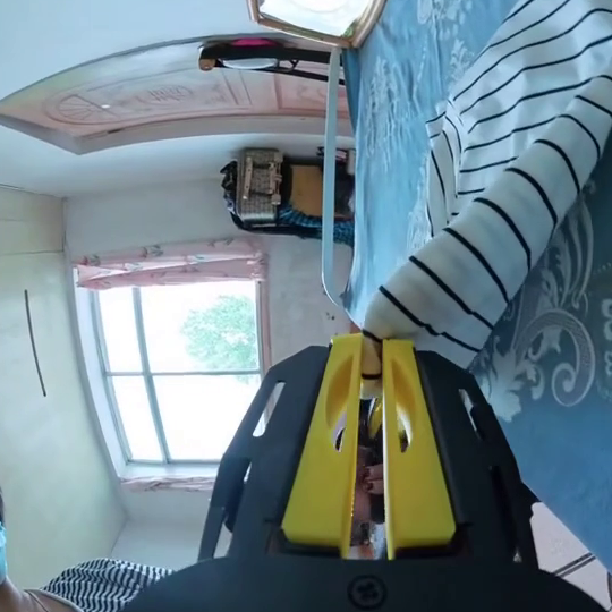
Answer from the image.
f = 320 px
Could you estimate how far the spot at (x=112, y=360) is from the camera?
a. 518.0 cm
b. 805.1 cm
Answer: a.
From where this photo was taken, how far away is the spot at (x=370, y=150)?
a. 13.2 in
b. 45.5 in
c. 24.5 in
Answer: b.
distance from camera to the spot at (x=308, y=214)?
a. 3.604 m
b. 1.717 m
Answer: a.
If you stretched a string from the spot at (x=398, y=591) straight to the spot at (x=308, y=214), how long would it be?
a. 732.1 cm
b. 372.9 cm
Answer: b.
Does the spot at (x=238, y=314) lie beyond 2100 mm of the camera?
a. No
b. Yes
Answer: b.
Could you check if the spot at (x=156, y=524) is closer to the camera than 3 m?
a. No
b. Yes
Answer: a.
